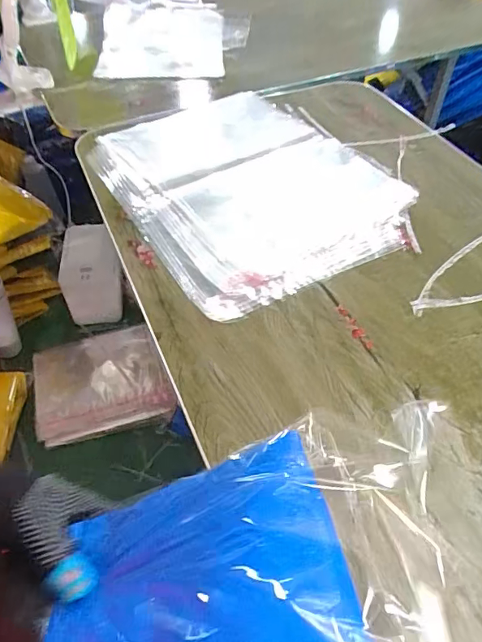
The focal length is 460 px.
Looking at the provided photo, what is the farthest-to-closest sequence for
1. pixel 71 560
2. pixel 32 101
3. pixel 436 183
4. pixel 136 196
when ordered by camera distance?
pixel 32 101, pixel 436 183, pixel 136 196, pixel 71 560

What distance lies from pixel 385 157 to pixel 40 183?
0.827 m

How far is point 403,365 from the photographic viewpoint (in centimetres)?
50.1

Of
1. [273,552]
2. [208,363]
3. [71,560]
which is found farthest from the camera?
[208,363]

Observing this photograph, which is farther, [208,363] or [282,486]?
[208,363]

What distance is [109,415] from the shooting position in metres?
0.921

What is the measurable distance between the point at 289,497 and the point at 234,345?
24.6cm

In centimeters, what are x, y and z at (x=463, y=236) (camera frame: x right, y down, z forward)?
(31.5, -11.8, 65.2)

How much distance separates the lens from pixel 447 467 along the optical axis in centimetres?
41.9

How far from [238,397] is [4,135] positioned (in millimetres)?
990

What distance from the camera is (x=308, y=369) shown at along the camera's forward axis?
19.23 inches

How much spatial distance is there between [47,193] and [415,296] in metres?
0.952

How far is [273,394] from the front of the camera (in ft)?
1.550

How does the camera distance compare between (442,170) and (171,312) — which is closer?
(171,312)

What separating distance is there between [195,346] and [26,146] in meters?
0.881

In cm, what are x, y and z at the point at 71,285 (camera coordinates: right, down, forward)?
(-38.5, -8.0, 105.3)

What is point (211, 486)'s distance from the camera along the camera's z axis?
30.5 cm

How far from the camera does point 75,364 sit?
102.8cm

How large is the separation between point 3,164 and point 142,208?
0.670m

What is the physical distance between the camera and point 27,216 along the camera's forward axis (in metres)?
0.938

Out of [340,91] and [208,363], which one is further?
[340,91]

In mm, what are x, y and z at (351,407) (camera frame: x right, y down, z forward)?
(114, 89, 466)

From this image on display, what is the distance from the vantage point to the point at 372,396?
1.557 ft
